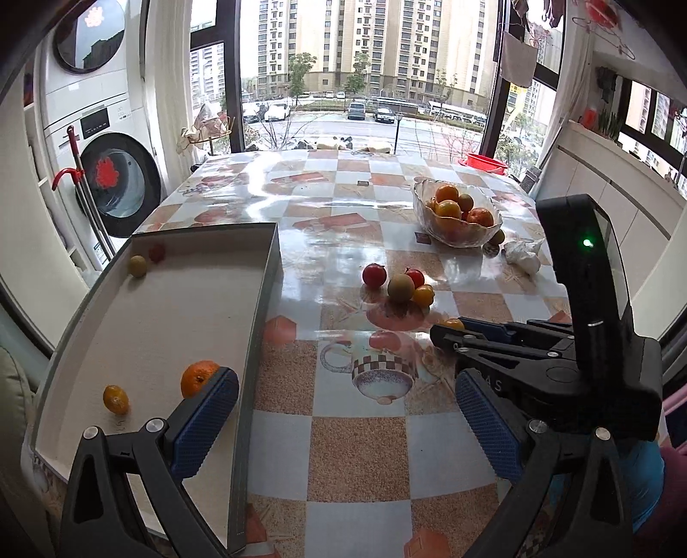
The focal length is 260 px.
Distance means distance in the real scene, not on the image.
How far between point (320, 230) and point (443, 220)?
150 millimetres

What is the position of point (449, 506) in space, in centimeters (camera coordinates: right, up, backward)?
(6.8, -14.0, -12.2)

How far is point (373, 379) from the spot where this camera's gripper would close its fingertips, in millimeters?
72

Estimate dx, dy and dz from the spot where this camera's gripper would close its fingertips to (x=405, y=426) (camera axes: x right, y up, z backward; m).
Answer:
(0.042, -0.058, -0.036)

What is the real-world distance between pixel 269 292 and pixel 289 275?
0.037 metres

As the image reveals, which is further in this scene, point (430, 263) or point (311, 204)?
point (311, 204)

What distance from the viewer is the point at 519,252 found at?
286mm

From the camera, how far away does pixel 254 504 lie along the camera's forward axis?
121 millimetres

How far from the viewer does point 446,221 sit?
0.280 m

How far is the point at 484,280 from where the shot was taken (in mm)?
276

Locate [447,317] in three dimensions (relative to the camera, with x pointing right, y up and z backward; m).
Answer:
(0.096, -0.022, -0.236)

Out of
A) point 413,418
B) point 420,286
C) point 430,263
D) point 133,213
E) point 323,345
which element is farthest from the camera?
point 133,213

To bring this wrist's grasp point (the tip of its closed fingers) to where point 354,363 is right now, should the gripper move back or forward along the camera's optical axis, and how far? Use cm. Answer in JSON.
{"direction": "forward", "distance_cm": 7.0}

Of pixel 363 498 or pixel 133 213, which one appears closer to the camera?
pixel 363 498

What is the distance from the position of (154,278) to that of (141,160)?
2.698 feet

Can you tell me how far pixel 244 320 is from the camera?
0.220m

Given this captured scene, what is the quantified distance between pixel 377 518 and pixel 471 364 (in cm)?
11.3

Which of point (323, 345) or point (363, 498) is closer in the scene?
point (363, 498)

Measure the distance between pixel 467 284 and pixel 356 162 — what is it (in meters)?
0.376

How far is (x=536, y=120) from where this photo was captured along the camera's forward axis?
4.173 feet

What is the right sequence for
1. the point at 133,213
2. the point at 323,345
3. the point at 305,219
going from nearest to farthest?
the point at 323,345 < the point at 305,219 < the point at 133,213

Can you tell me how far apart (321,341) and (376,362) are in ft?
0.154

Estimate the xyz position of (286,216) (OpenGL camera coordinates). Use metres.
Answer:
(-0.081, 0.107, -0.347)

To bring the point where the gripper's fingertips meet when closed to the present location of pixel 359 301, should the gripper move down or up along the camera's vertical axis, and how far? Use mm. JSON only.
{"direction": "up", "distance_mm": 27}

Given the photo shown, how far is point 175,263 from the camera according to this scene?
26.7 centimetres

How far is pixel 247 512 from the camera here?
0.379ft

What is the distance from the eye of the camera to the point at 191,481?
12.1 centimetres
